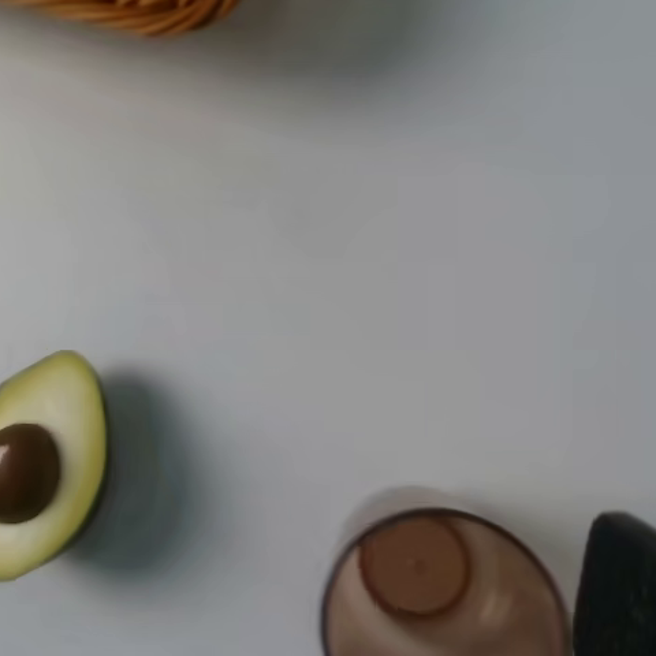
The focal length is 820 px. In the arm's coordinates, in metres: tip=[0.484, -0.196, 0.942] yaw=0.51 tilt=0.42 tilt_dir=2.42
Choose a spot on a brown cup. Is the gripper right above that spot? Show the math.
Brown cup: pixel (431, 580)
Going straight down, the gripper lands at: (310, 409)
Offset right in the picture: about 0.037 m
Offset up in the picture: about -0.039 m
Picture right, in the arm's axes = (cos(yaw), sin(yaw)) = (cos(0.51), sin(0.51)) = (0.873, 0.488)
Picture up, in the arm's axes = (-sin(yaw), cos(yaw)) = (-0.488, 0.873)
Move = offset right * picture right + offset up * picture up = 0.037 * (0.873, 0.488) + (-0.039) * (-0.488, 0.873) = (0.051, -0.016) m
Target = tip + move = (0.484, -0.196) + (0.051, -0.016) = (0.535, -0.212) m
Distance to move = sqrt(0.051^2 + (-0.016)^2) = 0.053 m
Lined up (within 0.02 m)? 0.053 >= 0.02, so no
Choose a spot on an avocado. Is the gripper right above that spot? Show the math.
Avocado: pixel (29, 458)
Going straight down, the gripper lands at: (310, 409)
Offset right in the picture: about -0.101 m
Offset up in the picture: about -0.012 m
Picture right, in the arm's axes = (cos(yaw), sin(yaw)) = (cos(0.51), sin(0.51)) = (0.873, 0.488)
Picture up, in the arm's axes = (-sin(yaw), cos(yaw)) = (-0.488, 0.873)
Move = offset right * picture right + offset up * picture up = -0.101 * (0.873, 0.488) + (-0.012) * (-0.488, 0.873) = (-0.082, -0.060) m
Target = tip + move = (0.484, -0.196) + (-0.082, -0.060) = (0.402, -0.256) m
Distance to move = sqrt((-0.082)^2 + (-0.060)^2) = 0.102 m
Lined up (within 0.02 m)? 0.102 >= 0.02, so no
